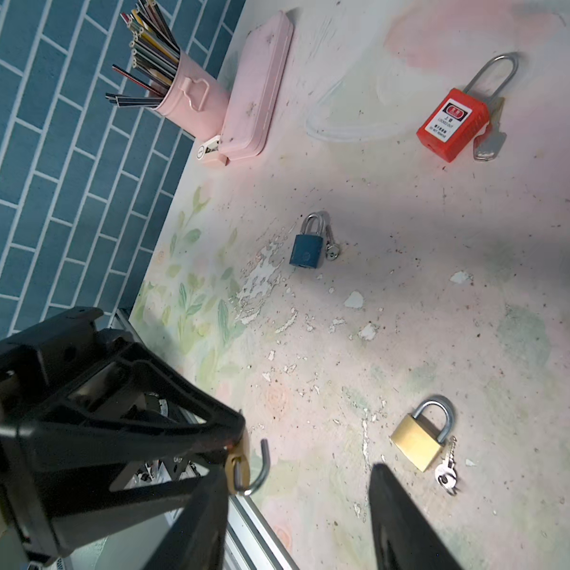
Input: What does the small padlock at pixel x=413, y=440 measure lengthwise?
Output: 5.5 cm
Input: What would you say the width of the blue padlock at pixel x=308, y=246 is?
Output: 4.8 cm
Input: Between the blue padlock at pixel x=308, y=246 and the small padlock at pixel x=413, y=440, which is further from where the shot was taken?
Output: the blue padlock
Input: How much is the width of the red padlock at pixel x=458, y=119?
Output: 3.8 cm
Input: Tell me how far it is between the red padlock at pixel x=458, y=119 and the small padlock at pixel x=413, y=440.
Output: 25.9 cm
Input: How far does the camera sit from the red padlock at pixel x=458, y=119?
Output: 28.0 cm
